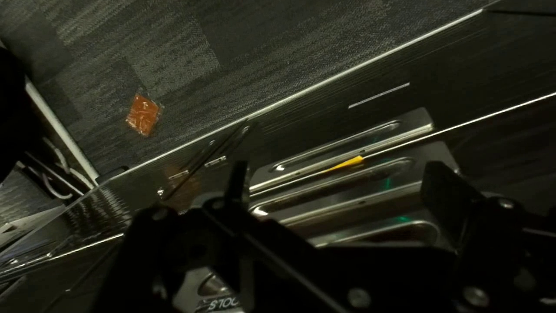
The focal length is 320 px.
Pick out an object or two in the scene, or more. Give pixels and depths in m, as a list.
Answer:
- drawer handle [417, 225]: 0.182 m

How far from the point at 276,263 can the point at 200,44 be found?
1.098 metres

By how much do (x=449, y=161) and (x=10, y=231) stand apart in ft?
6.510

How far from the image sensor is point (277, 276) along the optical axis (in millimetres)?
83

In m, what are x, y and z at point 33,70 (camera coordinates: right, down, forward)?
(-0.974, -0.347, 1.262)

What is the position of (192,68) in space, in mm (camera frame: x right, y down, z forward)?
(-302, -313, 1110)

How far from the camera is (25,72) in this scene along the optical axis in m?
1.273

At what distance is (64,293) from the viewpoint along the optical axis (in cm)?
36.0

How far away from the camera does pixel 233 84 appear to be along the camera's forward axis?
3.625 feet

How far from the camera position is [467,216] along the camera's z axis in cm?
12.6

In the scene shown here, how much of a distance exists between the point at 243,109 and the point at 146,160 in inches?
19.65

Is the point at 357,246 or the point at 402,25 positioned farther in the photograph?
the point at 402,25

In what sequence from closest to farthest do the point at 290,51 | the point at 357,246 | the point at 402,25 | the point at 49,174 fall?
the point at 357,246, the point at 402,25, the point at 290,51, the point at 49,174

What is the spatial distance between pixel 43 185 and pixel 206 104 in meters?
0.937

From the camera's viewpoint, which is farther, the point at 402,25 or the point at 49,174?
the point at 49,174

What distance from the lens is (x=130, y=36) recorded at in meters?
1.108

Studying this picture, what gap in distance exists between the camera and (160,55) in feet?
3.657

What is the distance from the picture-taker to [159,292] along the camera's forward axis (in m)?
0.076
